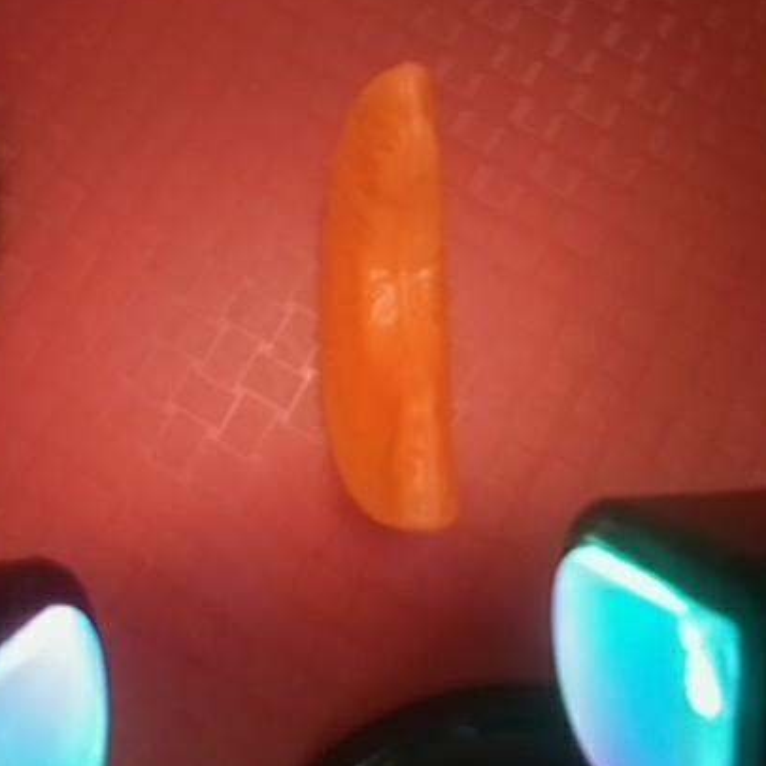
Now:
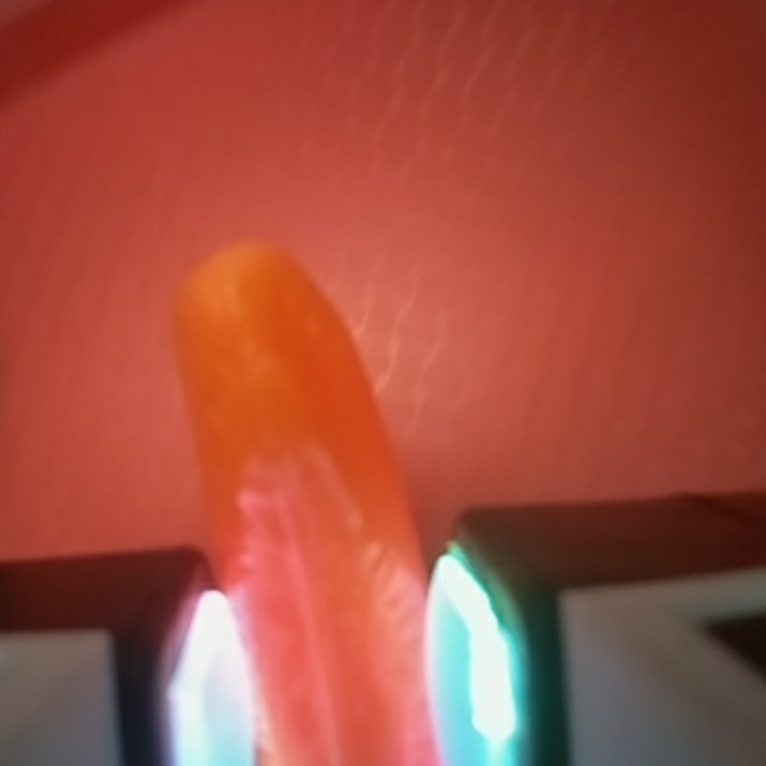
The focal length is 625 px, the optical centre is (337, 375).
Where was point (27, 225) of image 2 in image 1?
[83, 73]
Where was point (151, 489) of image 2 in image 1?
[162, 426]
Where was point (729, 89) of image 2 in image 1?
out of view
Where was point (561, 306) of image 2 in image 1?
[708, 314]
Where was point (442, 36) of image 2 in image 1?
out of view
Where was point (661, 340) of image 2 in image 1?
out of view
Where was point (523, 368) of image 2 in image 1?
[652, 378]
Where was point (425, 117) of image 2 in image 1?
[588, 61]
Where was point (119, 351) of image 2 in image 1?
[161, 247]
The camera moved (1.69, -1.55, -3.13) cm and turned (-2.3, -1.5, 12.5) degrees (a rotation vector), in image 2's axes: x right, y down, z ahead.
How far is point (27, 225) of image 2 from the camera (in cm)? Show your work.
Match in image 1: (83, 73)
Lens distortion: too large to triangulate
Depth by eye ≈ 15.0 cm
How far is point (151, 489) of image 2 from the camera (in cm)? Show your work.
Match in image 1: (162, 426)
Lens distortion: small
Without the rotation = (162, 426) rotated by (2.3, 1.5, -12.5) degrees = (192, 435)
Shift in y = 435 - 489 = -54 px
Pixels from centre = 435 - 375 = 60 px
Depth = (focal length · move down - pixels from centre · move ahead) / shift = (625 · (-1.55) - 60 · (-3.13)) / (-54) = (-968.75 - (-187.8)) / (-54) = -780.95 / (-54) = 14.5 cm
